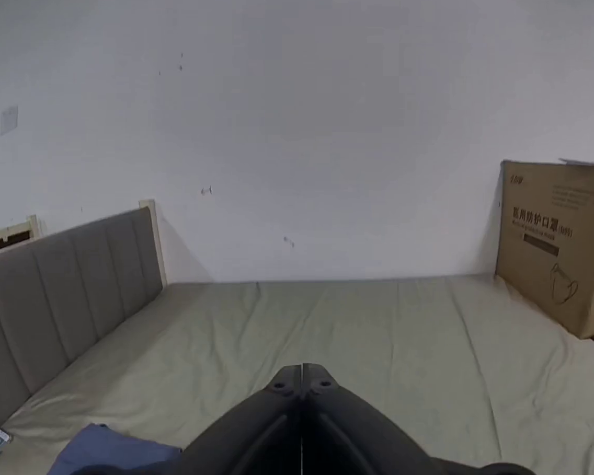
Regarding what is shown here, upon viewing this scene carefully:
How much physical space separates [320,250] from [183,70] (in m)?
0.954

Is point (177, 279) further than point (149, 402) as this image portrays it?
Yes

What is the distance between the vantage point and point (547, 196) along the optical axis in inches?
30.52

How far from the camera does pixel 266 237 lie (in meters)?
1.203

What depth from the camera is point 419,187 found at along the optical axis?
1.107m

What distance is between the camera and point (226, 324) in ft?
2.880

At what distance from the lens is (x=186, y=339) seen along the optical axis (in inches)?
31.32

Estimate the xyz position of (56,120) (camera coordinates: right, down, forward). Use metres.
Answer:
(-1.254, -0.618, 1.146)

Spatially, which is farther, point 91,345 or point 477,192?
point 477,192

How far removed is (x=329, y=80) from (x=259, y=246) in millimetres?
721

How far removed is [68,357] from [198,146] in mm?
905

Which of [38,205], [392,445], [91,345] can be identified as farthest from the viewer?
[38,205]

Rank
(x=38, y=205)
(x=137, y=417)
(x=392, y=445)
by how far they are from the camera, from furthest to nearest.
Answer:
(x=38, y=205) > (x=137, y=417) > (x=392, y=445)

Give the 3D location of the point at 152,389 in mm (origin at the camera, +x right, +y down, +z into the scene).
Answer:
(-331, 347, 573)

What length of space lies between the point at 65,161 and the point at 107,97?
0.407 metres

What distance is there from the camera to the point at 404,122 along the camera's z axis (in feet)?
3.452

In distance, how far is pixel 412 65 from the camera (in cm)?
98.9

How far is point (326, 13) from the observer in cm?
96.7

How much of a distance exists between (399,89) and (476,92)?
0.341 metres

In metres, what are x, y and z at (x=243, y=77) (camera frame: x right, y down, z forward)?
(-0.212, -0.635, 1.061)

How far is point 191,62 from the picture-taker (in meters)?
1.057

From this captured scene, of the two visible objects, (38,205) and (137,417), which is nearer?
(137,417)

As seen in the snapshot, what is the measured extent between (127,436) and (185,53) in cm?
132.1
